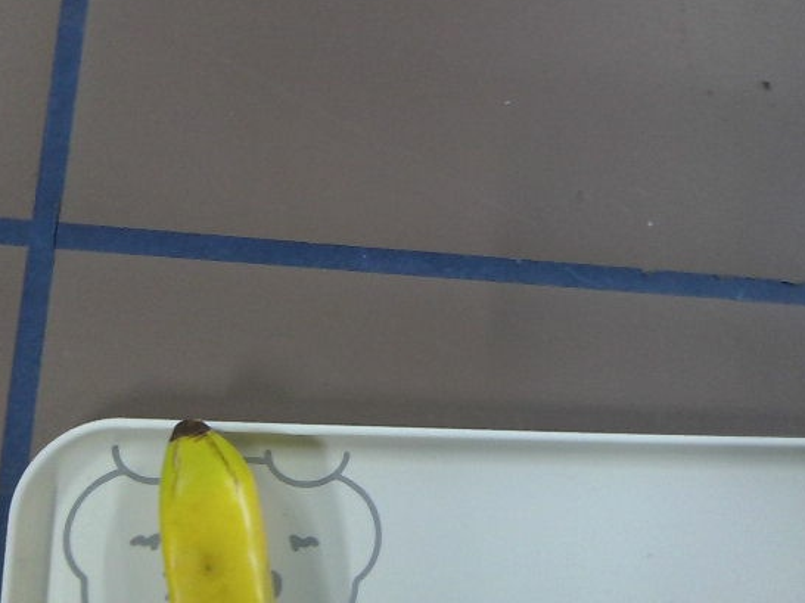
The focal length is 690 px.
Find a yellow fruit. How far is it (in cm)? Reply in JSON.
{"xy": [210, 510], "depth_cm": 21.7}
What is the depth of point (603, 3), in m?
0.286
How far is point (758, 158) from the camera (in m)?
0.287
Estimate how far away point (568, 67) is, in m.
0.282
